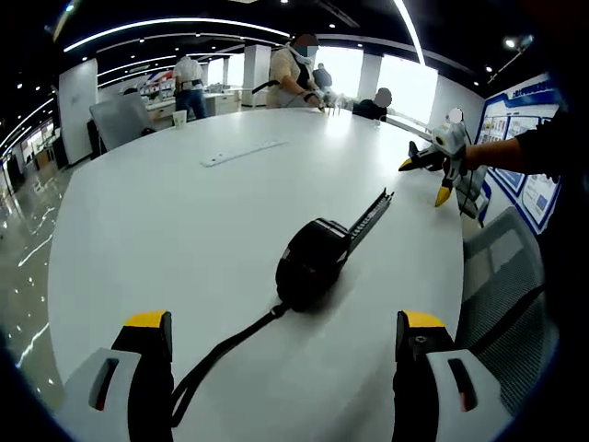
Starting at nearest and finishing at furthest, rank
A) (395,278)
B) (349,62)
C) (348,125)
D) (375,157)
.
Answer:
(395,278), (375,157), (348,125), (349,62)

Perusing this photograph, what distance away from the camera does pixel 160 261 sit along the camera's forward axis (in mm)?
223

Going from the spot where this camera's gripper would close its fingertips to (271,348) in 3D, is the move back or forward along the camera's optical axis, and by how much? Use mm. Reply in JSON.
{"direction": "forward", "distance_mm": 49}

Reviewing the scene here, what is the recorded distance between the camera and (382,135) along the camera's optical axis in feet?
3.23

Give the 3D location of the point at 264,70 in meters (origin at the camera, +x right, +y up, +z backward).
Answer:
(-0.827, 5.109, -4.955)

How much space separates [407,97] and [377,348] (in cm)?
578.5

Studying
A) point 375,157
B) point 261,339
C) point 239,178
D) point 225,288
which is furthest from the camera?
point 375,157

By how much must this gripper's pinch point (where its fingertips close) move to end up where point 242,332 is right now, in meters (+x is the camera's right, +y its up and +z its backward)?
(-0.050, -0.049, -0.053)

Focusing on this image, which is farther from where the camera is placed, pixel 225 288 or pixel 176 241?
pixel 176 241

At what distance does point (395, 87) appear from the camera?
3.69m

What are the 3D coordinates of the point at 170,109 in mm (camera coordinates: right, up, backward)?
(-1842, 1792, -2222)

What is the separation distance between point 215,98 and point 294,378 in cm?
388.8

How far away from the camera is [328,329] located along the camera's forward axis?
186mm

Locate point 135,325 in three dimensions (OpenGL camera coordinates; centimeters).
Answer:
(-8.6, -5.6, -7.2)

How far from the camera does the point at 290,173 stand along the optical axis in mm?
436

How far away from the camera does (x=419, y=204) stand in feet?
1.34

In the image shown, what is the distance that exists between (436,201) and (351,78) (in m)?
5.85

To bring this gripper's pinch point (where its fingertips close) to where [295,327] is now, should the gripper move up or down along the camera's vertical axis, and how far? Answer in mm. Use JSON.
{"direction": "down", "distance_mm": 49}

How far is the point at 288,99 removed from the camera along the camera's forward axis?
53.56 inches

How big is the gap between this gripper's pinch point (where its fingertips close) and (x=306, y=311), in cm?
9.3

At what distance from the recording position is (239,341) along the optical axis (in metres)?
0.16

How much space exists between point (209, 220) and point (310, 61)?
5.531ft

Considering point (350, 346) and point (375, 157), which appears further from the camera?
point (375, 157)

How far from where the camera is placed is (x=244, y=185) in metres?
0.38

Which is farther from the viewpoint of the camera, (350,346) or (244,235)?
(244,235)

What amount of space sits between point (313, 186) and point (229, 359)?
0.35 meters

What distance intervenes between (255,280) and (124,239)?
0.24m
